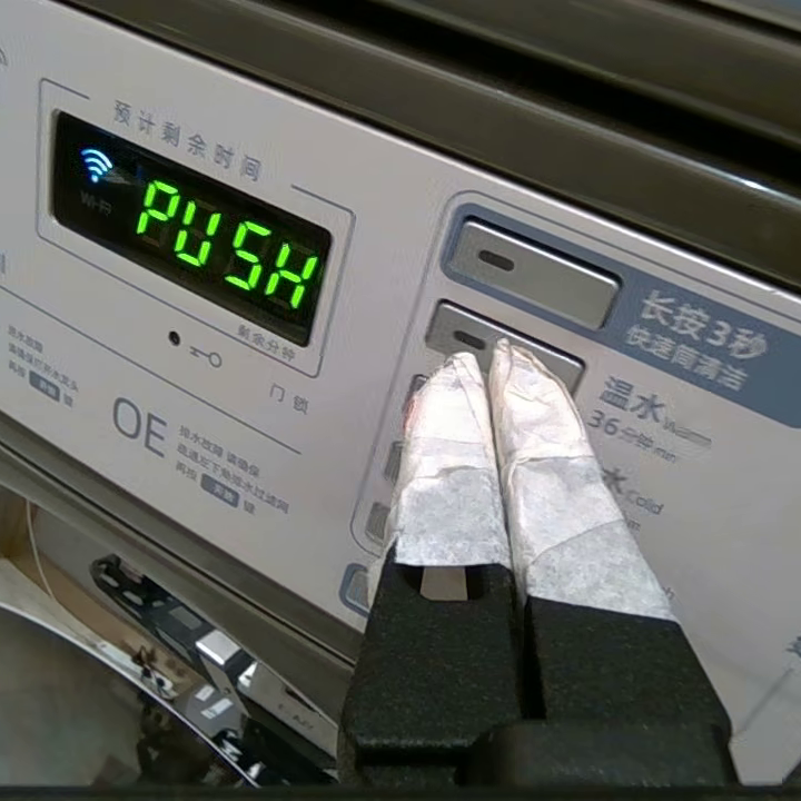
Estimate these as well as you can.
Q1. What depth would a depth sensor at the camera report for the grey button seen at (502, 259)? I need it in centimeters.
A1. The grey button seen at (502, 259) has a depth from the camera of 12.6 cm.

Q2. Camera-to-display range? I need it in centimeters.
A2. The camera is separated from the display by 14.9 cm.

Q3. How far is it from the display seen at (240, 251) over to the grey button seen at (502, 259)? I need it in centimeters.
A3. The Euclidean distance from the display seen at (240, 251) to the grey button seen at (502, 259) measures 5.7 cm.

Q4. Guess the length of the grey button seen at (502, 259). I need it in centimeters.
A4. Lengthwise, the grey button seen at (502, 259) comes in at around 2.9 cm.

